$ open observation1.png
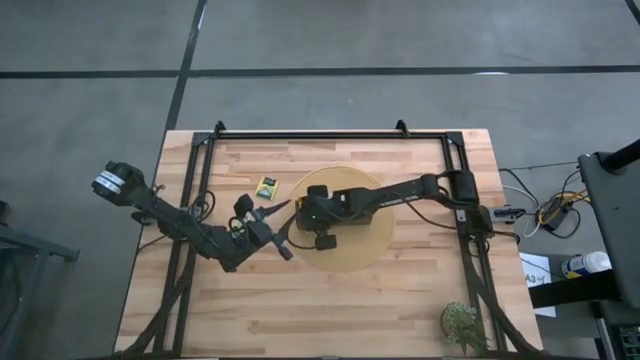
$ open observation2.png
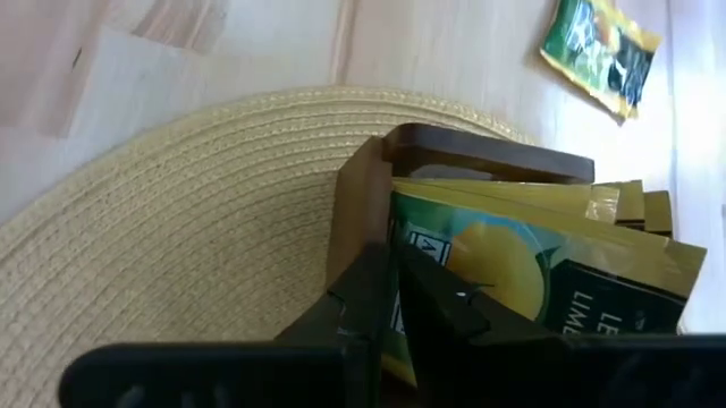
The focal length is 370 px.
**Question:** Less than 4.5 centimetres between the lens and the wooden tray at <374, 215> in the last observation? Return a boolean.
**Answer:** false

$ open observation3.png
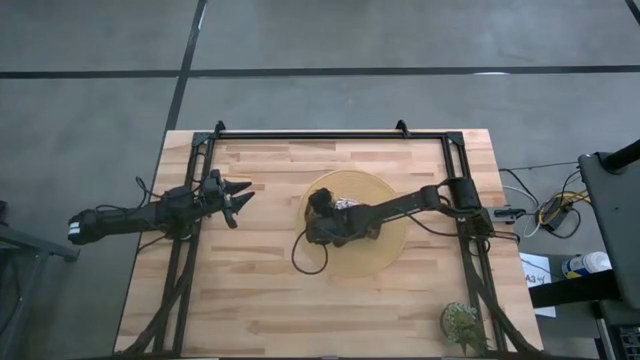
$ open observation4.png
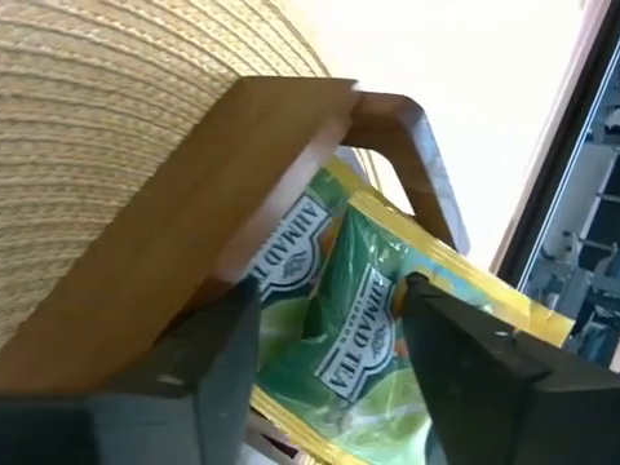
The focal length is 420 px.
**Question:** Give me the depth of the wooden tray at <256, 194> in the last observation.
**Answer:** The wooden tray at <256, 194> in the last observation appears at a camera distance of 9.2 centimetres.

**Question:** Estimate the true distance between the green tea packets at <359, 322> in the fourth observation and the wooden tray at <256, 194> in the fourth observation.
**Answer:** Going straight from the green tea packets at <359, 322> in the fourth observation to the wooden tray at <256, 194> in the fourth observation covers 4.3 centimetres.

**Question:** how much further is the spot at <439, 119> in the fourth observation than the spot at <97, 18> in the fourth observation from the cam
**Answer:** Behind the spot at <97, 18> in the fourth observation, at a greater camera distance, sits the spot at <439, 119> in the fourth observation, by 13.2 centimetres.

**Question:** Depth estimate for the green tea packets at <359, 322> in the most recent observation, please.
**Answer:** The distance between the camera and the green tea packets at <359, 322> in the most recent observation comes out to 10.9 centimetres.

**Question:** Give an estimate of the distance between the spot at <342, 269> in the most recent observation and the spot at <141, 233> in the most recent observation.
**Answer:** The distance of the spot at <342, 269> in the most recent observation from the spot at <141, 233> in the most recent observation is about 5.3 centimetres.

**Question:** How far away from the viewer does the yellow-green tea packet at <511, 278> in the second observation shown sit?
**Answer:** From the lens, the yellow-green tea packet at <511, 278> in the second observation shown is about 10.1 centimetres away.

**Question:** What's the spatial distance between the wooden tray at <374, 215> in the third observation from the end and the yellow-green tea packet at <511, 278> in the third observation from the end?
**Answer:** The wooden tray at <374, 215> in the third observation from the end and the yellow-green tea packet at <511, 278> in the third observation from the end sit about 4.1 centimetres from each other.

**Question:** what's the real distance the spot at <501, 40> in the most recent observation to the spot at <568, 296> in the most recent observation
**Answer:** Measured point to point, the spot at <501, 40> in the most recent observation and the spot at <568, 296> in the most recent observation are 279.5 centimetres apart.

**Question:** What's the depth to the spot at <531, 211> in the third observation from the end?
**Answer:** Along the camera's viewing axis, the spot at <531, 211> in the third observation from the end is 10.2 centimetres out.

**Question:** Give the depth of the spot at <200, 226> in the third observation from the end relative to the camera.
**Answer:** Measured from the camera, the spot at <200, 226> in the third observation from the end is 14.6 centimetres away.

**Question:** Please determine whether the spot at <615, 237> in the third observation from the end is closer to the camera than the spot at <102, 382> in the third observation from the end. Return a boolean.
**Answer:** false

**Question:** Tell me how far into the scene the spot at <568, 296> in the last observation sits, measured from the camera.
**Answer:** The spot at <568, 296> in the last observation is at a depth of 258.6 centimetres.

